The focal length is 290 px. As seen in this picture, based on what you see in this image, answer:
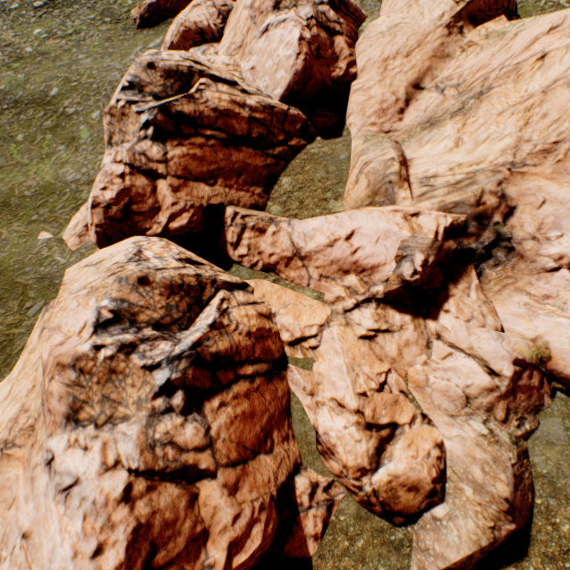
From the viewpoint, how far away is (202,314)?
46.2 feet

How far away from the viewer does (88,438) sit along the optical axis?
10369 millimetres

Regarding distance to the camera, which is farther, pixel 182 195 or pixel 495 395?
pixel 182 195

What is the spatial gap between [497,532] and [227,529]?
998 cm

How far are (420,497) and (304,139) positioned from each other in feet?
74.1

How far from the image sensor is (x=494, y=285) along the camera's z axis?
14453 mm

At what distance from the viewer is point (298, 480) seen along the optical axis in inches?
498

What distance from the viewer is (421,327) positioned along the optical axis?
1458 centimetres

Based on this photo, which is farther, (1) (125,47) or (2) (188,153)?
(1) (125,47)

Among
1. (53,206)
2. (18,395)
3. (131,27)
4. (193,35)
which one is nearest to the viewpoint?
(18,395)

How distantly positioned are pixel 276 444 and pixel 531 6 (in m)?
37.7

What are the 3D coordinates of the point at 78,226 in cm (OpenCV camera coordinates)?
(-1573, -441, 2179)

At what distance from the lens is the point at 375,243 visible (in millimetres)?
15595

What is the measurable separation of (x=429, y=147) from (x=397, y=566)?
21.8m

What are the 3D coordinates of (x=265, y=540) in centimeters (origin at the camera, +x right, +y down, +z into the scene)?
(-75, 961, 1077)

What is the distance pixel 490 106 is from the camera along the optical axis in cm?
1676

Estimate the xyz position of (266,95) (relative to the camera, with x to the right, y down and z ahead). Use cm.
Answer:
(-151, -1501, 2270)

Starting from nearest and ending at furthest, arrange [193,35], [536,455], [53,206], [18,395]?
[536,455], [18,395], [53,206], [193,35]

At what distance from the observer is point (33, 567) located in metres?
10.5

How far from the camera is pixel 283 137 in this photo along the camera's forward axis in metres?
21.1

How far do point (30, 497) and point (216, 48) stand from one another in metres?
35.6

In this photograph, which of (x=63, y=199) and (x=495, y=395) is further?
(x=63, y=199)

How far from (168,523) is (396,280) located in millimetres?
13660
